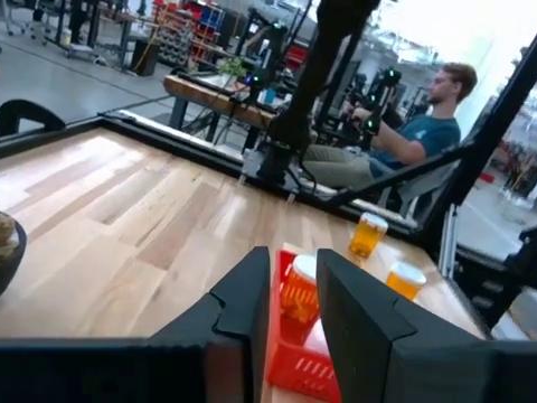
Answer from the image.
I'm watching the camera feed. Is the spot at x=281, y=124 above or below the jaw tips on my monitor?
above

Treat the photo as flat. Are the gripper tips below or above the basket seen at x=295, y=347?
above

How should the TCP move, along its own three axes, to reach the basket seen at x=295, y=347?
right 15 mm; down 153 mm; forward 140 mm

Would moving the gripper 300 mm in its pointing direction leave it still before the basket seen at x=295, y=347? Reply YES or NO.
NO

